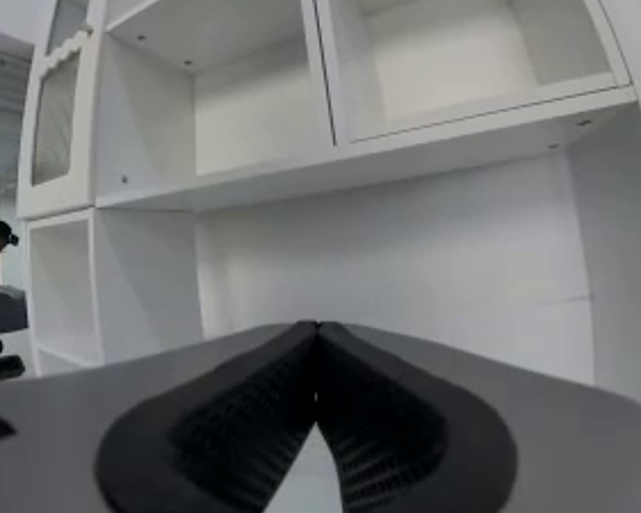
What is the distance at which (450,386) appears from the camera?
0.263 feet

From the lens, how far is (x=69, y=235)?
674mm

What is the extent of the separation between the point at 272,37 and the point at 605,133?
0.574 meters

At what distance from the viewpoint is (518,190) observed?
478mm

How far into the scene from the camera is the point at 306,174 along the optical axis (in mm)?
380

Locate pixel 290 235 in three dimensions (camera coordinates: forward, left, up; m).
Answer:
(0.661, 0.057, 0.038)

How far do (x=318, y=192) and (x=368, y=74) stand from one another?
0.243 metres

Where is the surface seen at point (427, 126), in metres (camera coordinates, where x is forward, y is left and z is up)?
(0.284, -0.097, 0.113)

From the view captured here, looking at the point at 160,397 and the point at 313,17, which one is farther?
the point at 313,17

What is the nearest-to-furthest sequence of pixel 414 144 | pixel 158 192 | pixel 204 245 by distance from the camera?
pixel 414 144 < pixel 158 192 < pixel 204 245

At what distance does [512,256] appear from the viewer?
0.496 m

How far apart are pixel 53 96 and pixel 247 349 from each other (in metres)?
0.726

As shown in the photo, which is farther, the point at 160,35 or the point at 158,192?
the point at 160,35

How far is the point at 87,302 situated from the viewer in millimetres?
714

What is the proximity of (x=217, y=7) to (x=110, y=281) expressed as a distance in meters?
0.476

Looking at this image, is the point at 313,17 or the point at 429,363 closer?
the point at 429,363

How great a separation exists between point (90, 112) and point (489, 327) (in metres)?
0.717

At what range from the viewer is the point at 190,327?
64.4cm

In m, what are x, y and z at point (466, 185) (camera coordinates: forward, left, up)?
(0.511, -0.231, 0.105)

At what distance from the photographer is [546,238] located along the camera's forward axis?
0.471 m

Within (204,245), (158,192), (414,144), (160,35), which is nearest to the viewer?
(414,144)

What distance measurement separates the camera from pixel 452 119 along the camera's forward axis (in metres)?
0.273

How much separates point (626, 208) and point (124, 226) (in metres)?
0.686
